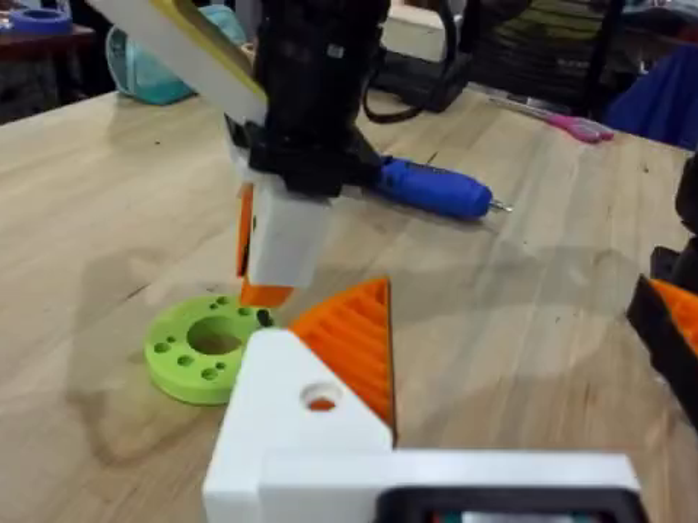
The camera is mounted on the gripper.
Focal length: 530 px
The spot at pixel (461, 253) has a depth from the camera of 50 cm.
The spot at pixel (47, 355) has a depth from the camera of 36 cm.
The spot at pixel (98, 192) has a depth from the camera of 52 cm.
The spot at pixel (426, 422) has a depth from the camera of 34 cm.
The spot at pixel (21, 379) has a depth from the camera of 34 cm.
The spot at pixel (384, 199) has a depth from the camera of 57 cm.
